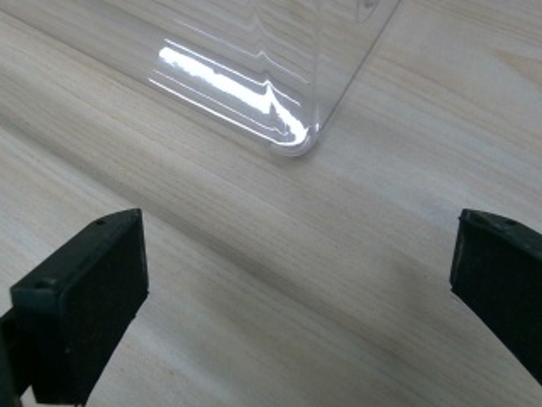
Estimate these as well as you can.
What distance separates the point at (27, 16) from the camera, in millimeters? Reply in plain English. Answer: The camera sees the point at (27, 16) at a depth of 161mm.
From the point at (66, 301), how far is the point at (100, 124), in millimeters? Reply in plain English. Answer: Between the point at (66, 301) and the point at (100, 124), the distance is 103mm.
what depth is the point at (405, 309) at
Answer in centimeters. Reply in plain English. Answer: The point at (405, 309) is at a depth of 11.8cm.
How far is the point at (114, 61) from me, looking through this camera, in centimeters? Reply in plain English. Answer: The point at (114, 61) lies at roughly 15.1cm from the camera.
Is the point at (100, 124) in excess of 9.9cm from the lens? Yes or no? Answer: yes
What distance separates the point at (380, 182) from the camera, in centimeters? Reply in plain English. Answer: The camera sees the point at (380, 182) at a depth of 12.9cm.
